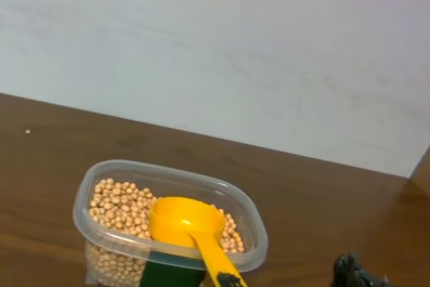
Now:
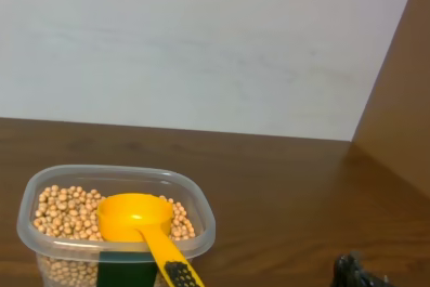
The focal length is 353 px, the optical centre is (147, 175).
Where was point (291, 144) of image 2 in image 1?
[344, 172]
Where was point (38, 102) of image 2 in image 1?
[96, 95]
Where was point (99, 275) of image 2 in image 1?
[144, 274]
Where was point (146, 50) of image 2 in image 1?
[210, 57]
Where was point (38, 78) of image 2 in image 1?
[100, 72]
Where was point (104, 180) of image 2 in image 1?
[159, 181]
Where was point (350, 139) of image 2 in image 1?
[408, 175]
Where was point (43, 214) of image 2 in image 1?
[98, 205]
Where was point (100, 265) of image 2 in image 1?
[147, 264]
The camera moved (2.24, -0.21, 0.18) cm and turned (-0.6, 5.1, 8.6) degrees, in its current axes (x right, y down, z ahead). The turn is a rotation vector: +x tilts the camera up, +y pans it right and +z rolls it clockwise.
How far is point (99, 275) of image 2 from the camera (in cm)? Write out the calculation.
In image 1: (144, 274)
Lens distortion: small
With the camera's turn undone = (144, 274) rotated by (0.6, -5.1, -8.6) degrees = (127, 272)
Disparity in x = 127 - 99 = 28 px
Pixels from centre = 127 - 147 = -20 px
Depth = (focal length * move right - pixels from centre * move ahead) / disparity = (353 * 2.24 - (-20) * 0.18) / 28 = (790.72 - (-3.6)) / 28 = 794.32 / 28 = 28.4 cm
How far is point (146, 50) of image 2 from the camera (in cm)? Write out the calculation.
In image 1: (210, 57)
Lens distortion: small
With the camera's turn undone = (210, 57) rotated by (0.6, -5.1, -8.6) degrees = (160, 48)
Disparity in x = 160 - 146 = 14 px
Pixels from centre = 160 - 147 = 13 px
Depth = (focal length * move right - pixels from centre * move ahead) / disparity = (353 * 2.24 - 13 * 0.18) / 14 = (790.72 - 2.34) / 14 = 788.38 / 14 = 56.3 cm
